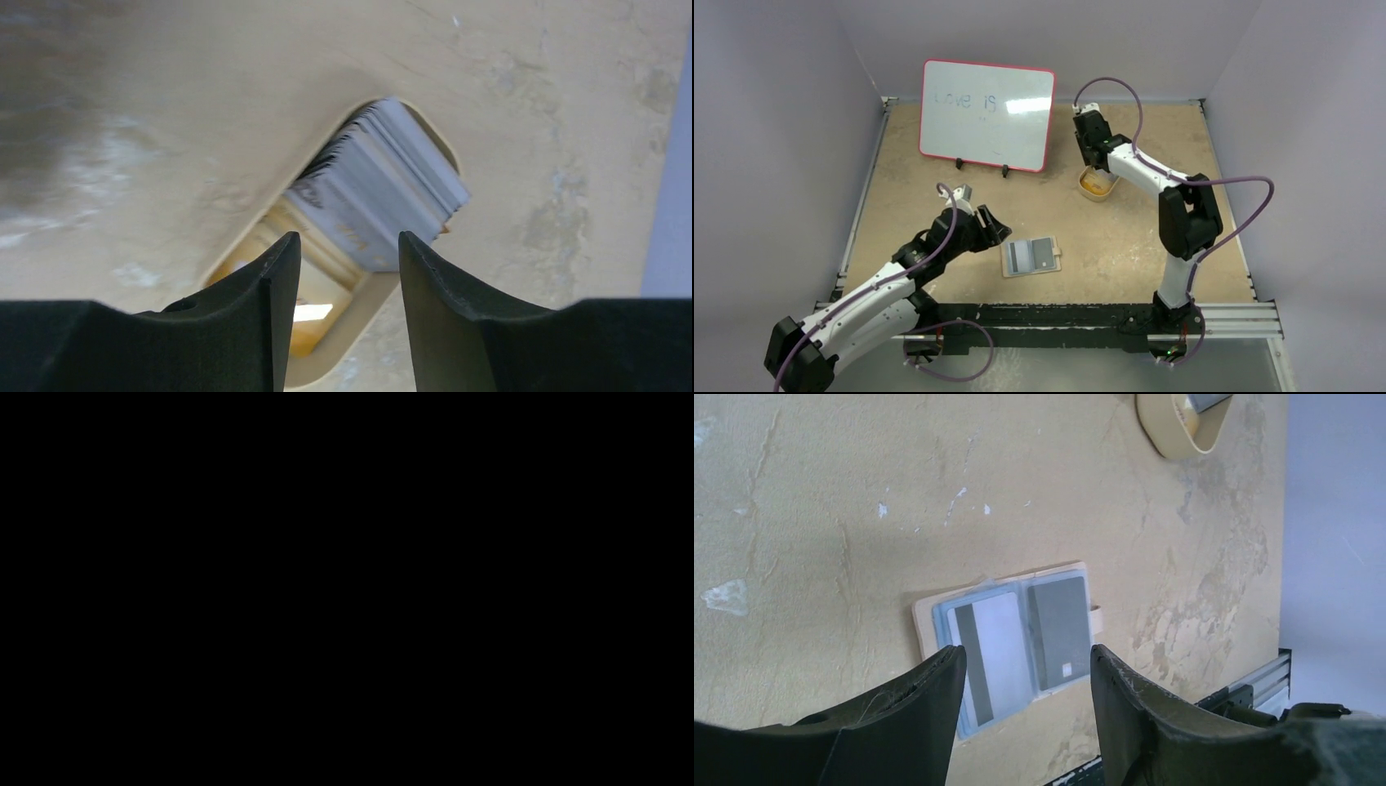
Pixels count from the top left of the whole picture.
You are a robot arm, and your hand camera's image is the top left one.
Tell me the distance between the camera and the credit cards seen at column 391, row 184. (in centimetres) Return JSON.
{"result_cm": 20.3}
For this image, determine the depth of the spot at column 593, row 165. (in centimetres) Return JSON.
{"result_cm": 34.1}
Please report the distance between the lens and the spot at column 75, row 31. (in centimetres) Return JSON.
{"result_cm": 18.8}
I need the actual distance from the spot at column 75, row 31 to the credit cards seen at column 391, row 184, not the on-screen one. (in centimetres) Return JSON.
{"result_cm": 19.0}
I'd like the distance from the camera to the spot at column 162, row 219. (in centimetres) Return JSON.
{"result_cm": 21.4}
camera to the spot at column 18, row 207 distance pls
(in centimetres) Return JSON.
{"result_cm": 18.8}
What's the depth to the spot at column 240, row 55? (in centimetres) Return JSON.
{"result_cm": 21.8}
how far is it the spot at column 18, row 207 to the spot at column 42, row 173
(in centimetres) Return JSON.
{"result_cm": 2.2}
